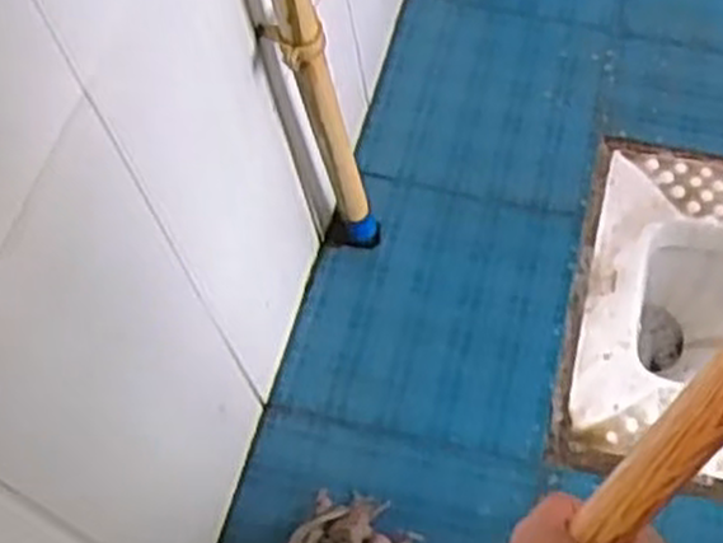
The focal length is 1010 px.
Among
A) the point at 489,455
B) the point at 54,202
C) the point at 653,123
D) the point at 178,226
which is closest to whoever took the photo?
the point at 54,202

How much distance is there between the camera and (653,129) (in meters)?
1.25

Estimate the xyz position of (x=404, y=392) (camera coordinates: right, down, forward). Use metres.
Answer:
(0.050, 0.128, 1.133)

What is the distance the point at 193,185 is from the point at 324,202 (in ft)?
0.74

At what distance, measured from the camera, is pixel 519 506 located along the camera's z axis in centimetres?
106.0

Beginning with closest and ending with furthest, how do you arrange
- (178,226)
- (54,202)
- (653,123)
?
(54,202) → (178,226) → (653,123)

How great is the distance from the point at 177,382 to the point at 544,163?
1.735 feet

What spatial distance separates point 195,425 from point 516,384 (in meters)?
0.35

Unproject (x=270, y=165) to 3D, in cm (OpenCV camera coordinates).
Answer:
(-8.8, -10.4, 100.1)

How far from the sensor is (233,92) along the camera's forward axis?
0.92m

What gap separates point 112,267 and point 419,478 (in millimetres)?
395

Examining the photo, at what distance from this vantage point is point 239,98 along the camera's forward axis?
3.034 feet

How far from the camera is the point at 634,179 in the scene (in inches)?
47.80

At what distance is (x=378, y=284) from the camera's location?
46.72 inches

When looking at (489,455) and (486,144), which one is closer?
(489,455)

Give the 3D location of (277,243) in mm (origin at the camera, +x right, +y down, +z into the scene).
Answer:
(-84, -31, 1065)

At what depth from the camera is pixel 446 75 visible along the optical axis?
1.30m

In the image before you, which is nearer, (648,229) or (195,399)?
(195,399)

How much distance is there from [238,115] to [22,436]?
1.047ft

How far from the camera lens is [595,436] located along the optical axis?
110.2 centimetres

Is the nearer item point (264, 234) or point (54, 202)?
point (54, 202)

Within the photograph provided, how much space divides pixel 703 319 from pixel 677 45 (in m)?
0.37

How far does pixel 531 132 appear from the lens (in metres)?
1.26
